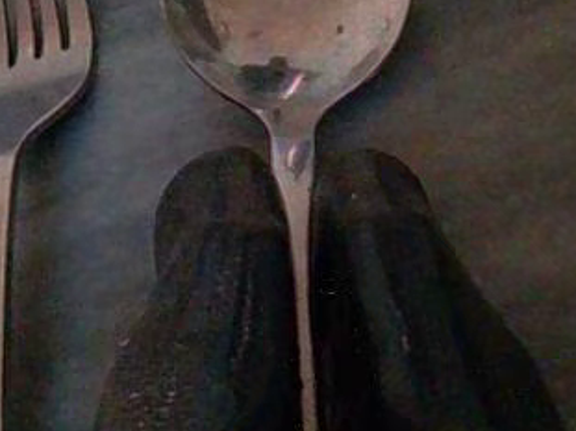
1. how far away is point <486, 344> from the camera in this shot
(A) 28 centimeters (B) 7 centimeters (C) 14 centimeters
(B)
2. How long would a straight line from point <282, 420> to point <43, 54> be?
(A) 1 centimeter (B) 3 centimeters (C) 5 centimeters (D) 9 centimeters
(D)
3. the depth at point <119, 110>?
(A) 23 centimeters (B) 12 centimeters
(B)
4. Which is at a greater distance from the camera, point <519, 252> or point <43, 54>?
(A) point <519, 252> (B) point <43, 54>
(B)
